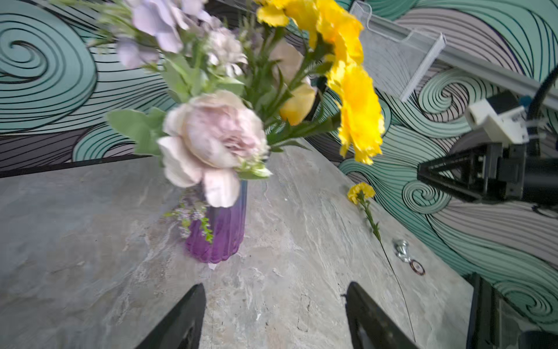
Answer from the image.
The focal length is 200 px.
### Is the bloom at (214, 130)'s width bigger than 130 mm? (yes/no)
no

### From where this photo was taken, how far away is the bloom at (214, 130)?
I'd estimate 108 mm.

